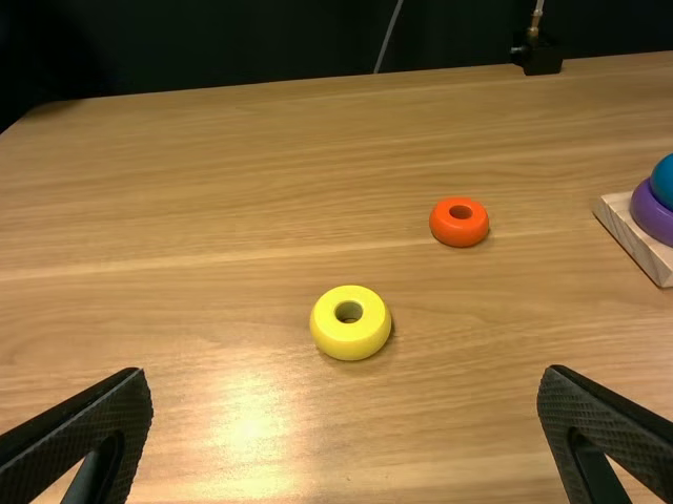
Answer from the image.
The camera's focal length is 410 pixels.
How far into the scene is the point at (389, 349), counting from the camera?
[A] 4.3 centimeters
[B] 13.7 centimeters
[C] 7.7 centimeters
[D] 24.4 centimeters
[D]

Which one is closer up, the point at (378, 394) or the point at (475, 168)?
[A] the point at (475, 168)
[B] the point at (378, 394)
[B]

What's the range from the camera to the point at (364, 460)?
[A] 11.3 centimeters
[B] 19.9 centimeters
[B]

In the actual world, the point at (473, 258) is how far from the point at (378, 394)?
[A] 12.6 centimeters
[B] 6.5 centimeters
[A]

